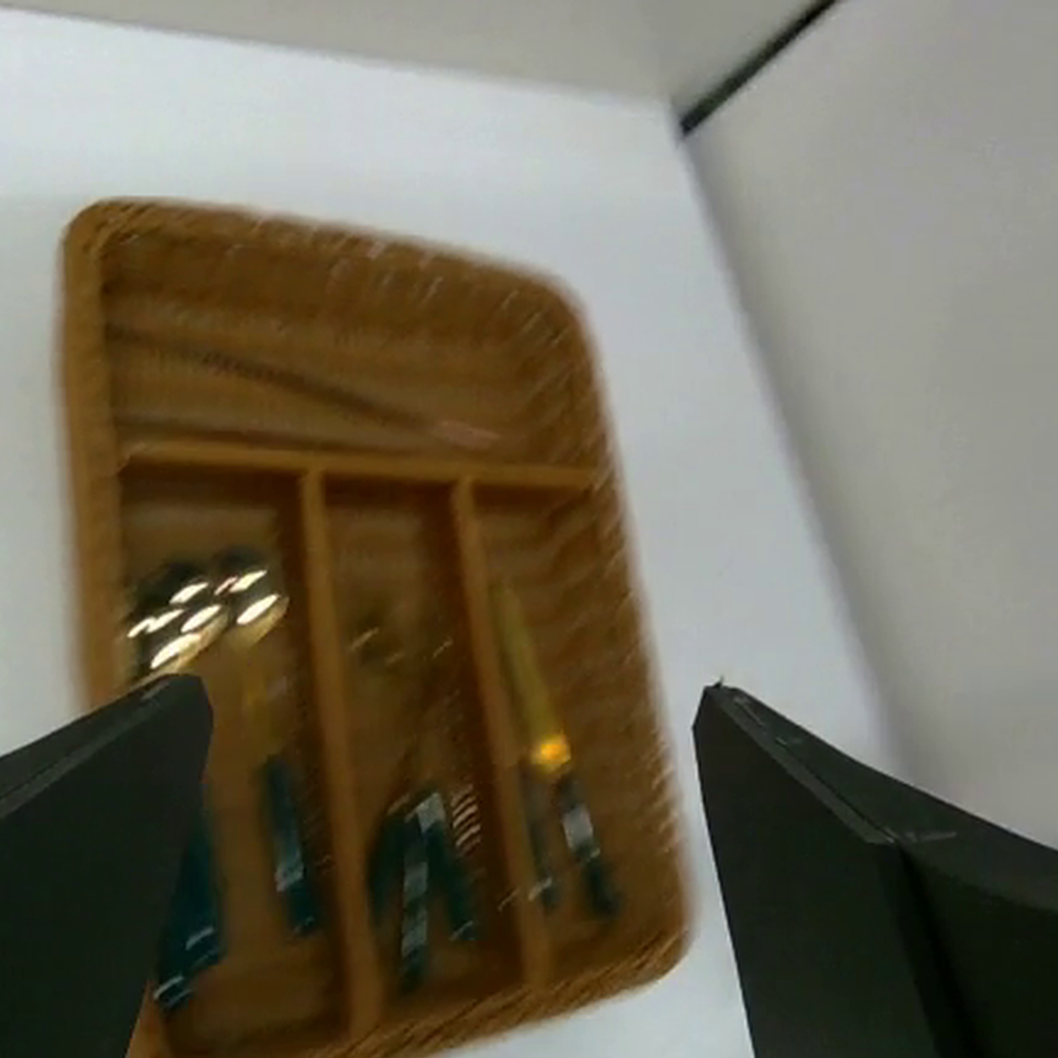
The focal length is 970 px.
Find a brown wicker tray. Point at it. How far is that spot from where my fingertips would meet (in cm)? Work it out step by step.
Where the fingertips would meet: pixel (443, 704), depth: about 14.9 cm
Brown wicker tray: pixel (202, 451), depth: about 42.5 cm
Forward = object depth - fingertip depth = 42.5 - 14.9 = 27.6 cm
Right of the fingertips: about -11.8 cm
Down from the fingertips: about -8.1 cm
Straight-line distance = sqrt(forward^2 + right^2 + down^2) = sqrt(27.6^2 + (-11.8)^2 + (-8.1)^2) = 31.1 cm
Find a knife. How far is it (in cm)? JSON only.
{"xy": [549, 760], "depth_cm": 53.9}
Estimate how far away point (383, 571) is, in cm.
51.3
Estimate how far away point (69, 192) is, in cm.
48.2
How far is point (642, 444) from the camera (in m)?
0.660
